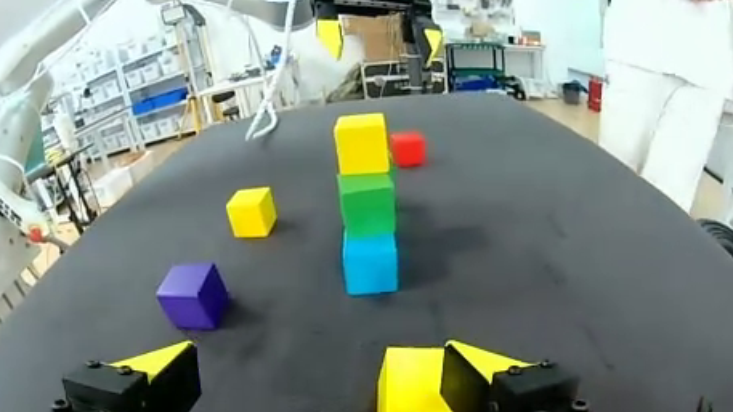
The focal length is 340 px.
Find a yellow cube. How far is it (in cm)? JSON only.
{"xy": [249, 209], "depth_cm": 26.1}
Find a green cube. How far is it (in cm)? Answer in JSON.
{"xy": [366, 193], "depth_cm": 18.4}
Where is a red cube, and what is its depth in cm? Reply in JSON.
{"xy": [406, 143], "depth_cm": 34.2}
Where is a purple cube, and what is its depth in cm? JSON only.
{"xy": [191, 292], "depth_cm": 17.4}
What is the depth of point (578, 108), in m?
3.28
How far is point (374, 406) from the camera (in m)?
0.13
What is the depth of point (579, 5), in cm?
285.3
